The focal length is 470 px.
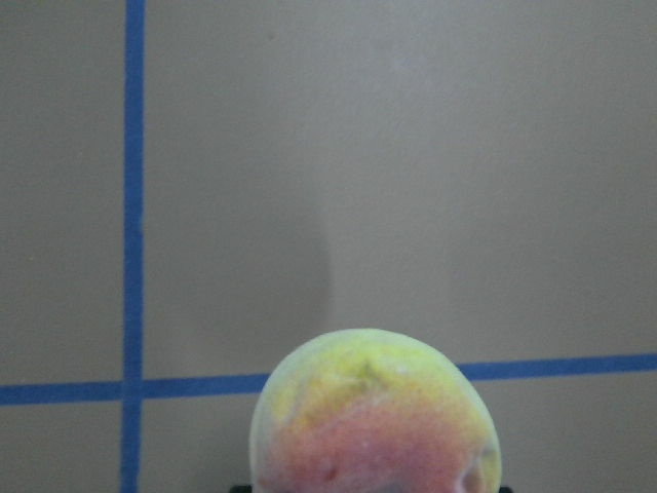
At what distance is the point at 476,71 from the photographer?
0.280 m

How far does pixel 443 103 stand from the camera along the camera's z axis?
277mm

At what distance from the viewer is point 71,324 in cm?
24.8

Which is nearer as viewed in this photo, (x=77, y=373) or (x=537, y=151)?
(x=77, y=373)

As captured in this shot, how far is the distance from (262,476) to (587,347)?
21.4 cm

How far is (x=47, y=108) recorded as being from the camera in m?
0.253

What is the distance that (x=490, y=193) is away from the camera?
0.277 meters

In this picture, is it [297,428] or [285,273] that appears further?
[285,273]

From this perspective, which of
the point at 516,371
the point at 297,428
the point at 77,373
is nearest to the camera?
the point at 297,428

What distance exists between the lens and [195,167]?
0.853 ft

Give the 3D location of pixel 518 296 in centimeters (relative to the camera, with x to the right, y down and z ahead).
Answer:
(11.1, 3.0, 27.6)

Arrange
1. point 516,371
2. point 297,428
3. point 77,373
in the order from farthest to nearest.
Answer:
point 516,371, point 77,373, point 297,428

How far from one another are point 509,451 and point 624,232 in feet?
0.481

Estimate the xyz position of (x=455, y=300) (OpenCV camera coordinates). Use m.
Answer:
(0.072, 0.032, 0.271)

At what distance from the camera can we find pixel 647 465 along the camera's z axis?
0.278 meters

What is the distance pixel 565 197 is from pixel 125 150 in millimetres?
253

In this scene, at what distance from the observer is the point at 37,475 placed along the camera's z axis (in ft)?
0.791

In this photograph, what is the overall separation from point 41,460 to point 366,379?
0.638ft

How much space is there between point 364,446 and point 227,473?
0.138 m

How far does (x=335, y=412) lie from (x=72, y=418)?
0.169m

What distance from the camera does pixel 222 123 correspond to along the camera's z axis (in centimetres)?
26.3

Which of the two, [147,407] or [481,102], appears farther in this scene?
[481,102]

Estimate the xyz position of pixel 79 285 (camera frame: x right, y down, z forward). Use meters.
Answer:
(-0.131, 0.021, 0.249)
